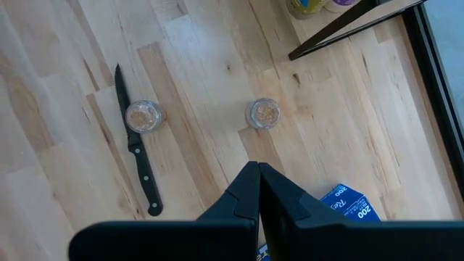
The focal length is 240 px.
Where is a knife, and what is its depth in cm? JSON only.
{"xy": [135, 147], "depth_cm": 32.0}
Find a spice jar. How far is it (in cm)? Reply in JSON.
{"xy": [146, 115], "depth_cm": 27.2}
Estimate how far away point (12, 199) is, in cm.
31.0
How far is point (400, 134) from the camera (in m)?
0.383
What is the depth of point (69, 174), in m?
0.318
